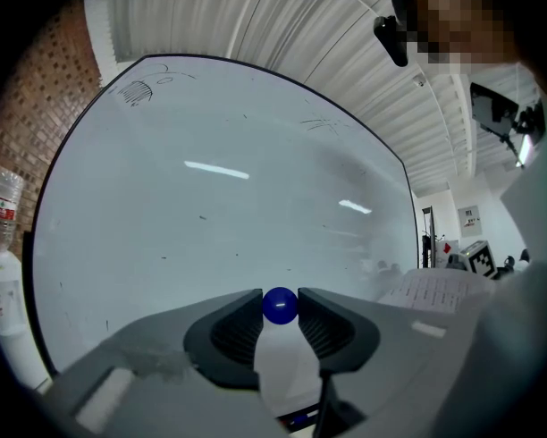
**Question:** Does the surface at (202, 140) or the surface at (332, 166) sit farther from the camera? Tell me briefly.
**Answer:** The surface at (332, 166) is the more distant one.

**Question:** How far is the surface at (181, 147) located from the surface at (332, 166)? Tell me briefly.
**Answer:** My estimate is 0.284 metres.

**Question:** The surface at (389, 133) and the surface at (290, 279): which of them is farther from the lens? Tell me briefly.
**Answer:** The surface at (389, 133).

**Question:** If you measured straight from the surface at (161, 245) to the surface at (202, 140) with a ruler, what would you get? Tell me briefly.
**Answer:** About 0.164 metres, straight-line.

